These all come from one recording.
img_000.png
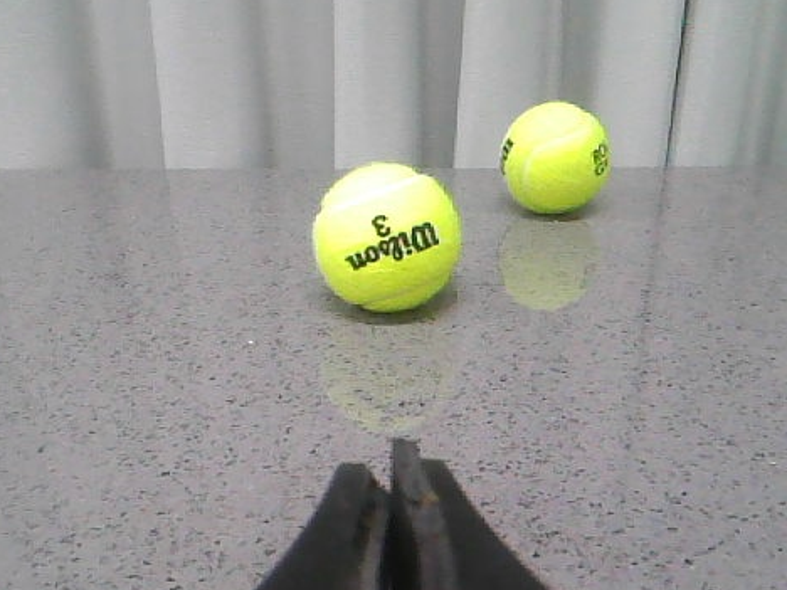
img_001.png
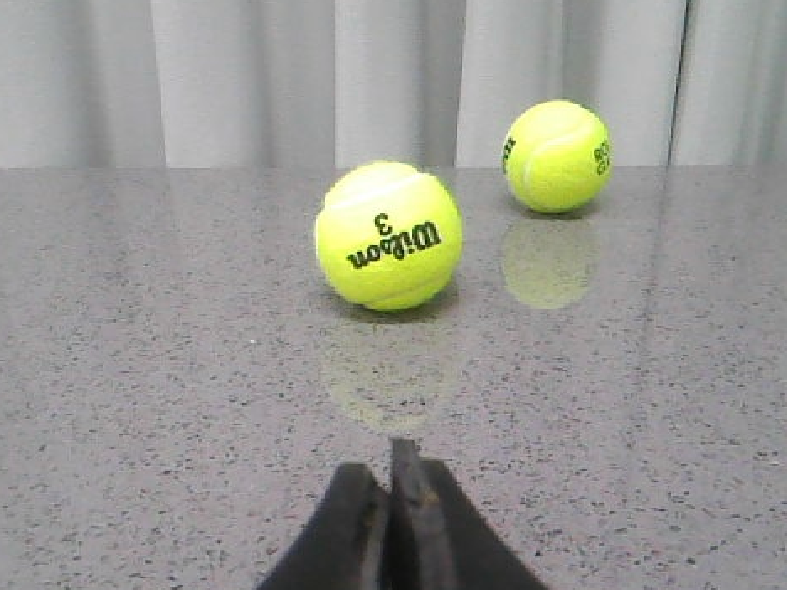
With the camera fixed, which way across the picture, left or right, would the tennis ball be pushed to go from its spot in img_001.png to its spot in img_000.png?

right

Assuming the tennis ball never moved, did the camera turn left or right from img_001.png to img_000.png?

left

